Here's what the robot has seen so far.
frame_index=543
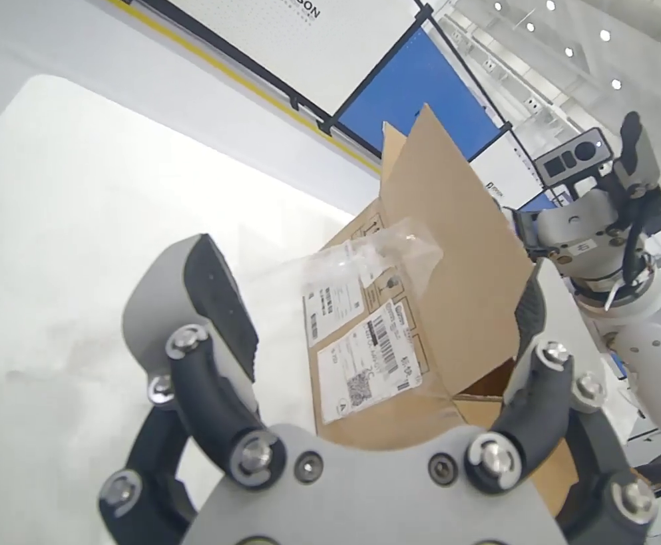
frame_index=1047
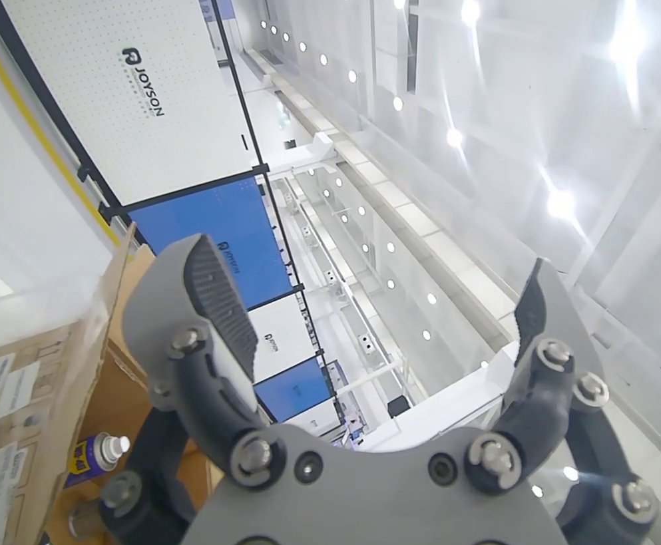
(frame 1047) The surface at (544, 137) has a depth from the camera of 3945 mm.
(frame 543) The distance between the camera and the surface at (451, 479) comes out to 58 mm.
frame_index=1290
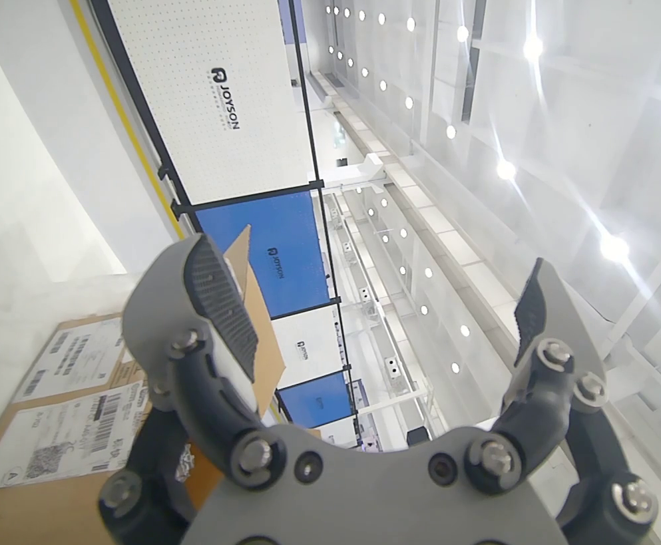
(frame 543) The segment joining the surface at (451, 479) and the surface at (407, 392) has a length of 215 mm.
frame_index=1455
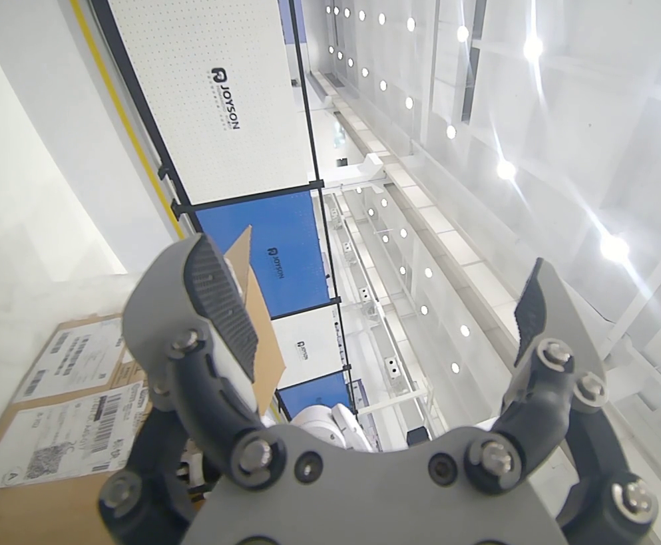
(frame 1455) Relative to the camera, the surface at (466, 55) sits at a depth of 5313 mm.
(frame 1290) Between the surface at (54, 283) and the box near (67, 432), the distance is 219 mm.
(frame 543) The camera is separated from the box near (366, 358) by 303 mm.
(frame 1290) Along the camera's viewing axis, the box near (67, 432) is 286 mm out.
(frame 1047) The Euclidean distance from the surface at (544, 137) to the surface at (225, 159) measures 4204 mm.
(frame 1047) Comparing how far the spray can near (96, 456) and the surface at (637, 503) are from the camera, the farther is the spray can near (96, 456).
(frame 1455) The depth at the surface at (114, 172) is 1866 mm.
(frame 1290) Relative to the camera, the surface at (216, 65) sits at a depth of 1994 mm.
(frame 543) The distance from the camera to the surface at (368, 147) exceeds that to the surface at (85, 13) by 1413 mm.
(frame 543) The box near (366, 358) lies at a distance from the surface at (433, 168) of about 185 mm.
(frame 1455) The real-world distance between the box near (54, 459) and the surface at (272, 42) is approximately 2343 mm.
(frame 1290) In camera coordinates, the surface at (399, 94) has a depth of 7983 mm.
